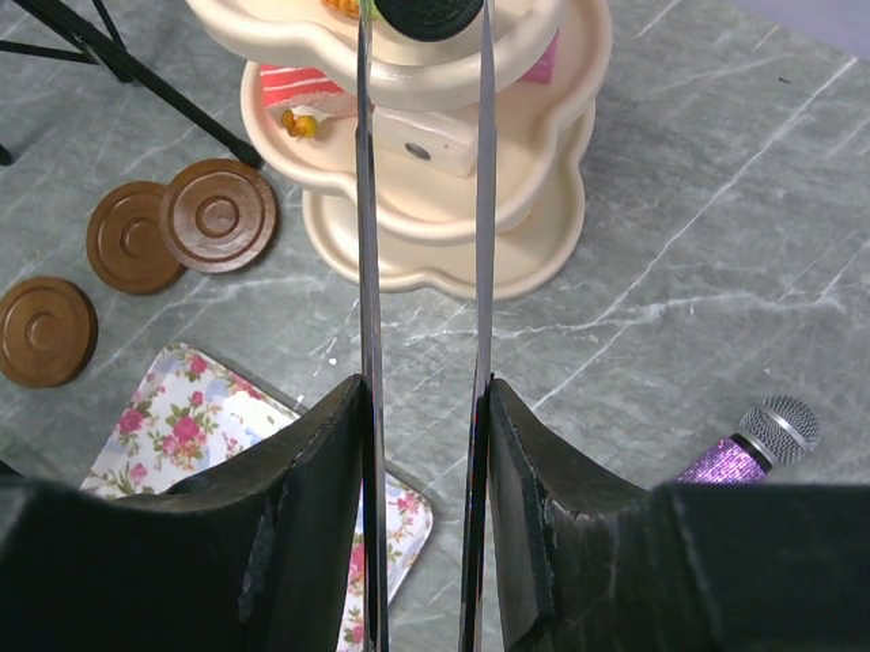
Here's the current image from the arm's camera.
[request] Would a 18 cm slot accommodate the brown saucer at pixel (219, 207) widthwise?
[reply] yes
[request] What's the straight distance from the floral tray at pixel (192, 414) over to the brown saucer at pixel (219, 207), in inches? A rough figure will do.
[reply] 8 in
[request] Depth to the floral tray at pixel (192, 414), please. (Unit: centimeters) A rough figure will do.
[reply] 50 cm
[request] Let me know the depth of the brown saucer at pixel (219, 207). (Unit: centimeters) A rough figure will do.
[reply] 50 cm
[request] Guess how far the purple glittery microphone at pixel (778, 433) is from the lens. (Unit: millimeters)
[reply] 388 mm
